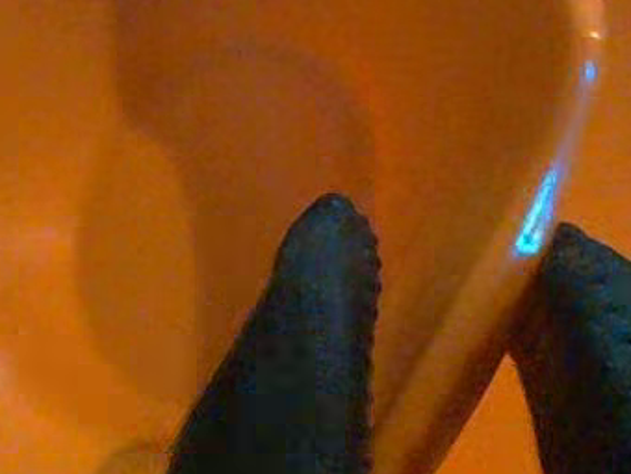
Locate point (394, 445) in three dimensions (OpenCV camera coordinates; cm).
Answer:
(0.8, 2.2, 8.0)

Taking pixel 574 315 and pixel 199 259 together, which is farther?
pixel 199 259

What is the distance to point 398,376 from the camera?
0.083m

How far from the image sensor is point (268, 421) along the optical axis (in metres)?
0.064

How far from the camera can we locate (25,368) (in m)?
0.189

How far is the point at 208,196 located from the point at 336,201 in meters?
0.099

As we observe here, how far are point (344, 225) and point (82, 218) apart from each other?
13.3cm

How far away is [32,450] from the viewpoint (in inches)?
7.03

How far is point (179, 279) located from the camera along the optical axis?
0.598ft

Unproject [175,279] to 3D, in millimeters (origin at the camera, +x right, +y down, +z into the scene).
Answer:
(-33, 10, 183)

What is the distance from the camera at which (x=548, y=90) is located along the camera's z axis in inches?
3.41

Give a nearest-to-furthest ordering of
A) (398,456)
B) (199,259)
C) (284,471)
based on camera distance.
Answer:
(284,471), (398,456), (199,259)

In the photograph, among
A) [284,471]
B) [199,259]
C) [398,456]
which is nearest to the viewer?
[284,471]

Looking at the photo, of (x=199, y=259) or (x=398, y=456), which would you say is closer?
(x=398, y=456)

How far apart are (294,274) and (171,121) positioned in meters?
0.126

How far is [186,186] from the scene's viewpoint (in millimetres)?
188

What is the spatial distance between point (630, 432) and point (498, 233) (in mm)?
28

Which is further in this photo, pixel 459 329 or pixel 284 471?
pixel 459 329

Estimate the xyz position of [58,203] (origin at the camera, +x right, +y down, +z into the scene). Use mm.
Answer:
(-68, -9, 203)

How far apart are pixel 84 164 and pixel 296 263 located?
140 millimetres

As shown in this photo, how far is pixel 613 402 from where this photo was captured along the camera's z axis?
64mm

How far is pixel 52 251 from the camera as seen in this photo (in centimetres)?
20.0
